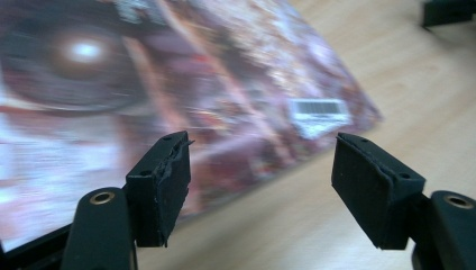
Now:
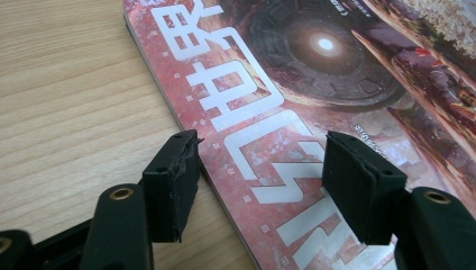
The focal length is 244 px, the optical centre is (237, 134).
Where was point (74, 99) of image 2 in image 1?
out of view
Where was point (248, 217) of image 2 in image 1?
hidden
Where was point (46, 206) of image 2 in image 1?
out of view
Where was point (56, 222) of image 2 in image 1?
out of view
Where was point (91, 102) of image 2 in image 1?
out of view
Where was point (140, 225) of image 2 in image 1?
on the gripper
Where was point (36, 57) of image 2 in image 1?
out of view
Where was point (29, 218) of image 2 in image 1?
out of view
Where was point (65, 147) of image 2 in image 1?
out of view
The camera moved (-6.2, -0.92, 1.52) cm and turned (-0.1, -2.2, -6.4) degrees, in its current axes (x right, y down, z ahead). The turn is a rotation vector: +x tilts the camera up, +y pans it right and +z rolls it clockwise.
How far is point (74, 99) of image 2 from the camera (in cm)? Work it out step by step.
In image 1: out of view, so can't triangulate
Estimated depth ≈ 11.9 cm
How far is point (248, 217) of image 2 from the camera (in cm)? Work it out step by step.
In image 1: hidden, so can't triangulate
Estimated depth ≈ 8.9 cm
